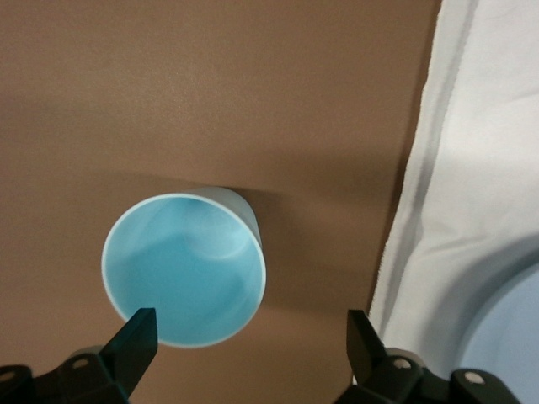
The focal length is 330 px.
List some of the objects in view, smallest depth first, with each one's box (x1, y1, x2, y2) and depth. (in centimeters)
white cloth: [370, 0, 539, 378]; 22.2 cm
light blue cup: [102, 187, 265, 348]; 22.9 cm
light blue plate: [459, 264, 539, 404]; 23.5 cm

